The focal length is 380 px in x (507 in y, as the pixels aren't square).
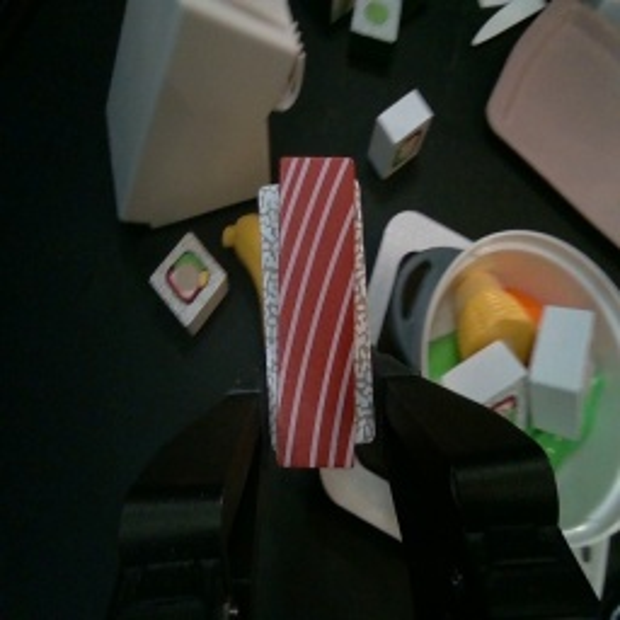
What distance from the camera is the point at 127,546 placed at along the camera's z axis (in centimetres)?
6.9

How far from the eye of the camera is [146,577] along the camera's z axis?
2.72 inches

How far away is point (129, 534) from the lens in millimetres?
69

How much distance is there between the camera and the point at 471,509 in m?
0.072

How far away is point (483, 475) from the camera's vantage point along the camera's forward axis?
0.073 meters

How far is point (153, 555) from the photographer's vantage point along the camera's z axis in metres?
0.069

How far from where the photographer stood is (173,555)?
0.228ft

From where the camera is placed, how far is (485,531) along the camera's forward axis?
72 mm

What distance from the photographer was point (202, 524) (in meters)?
0.070
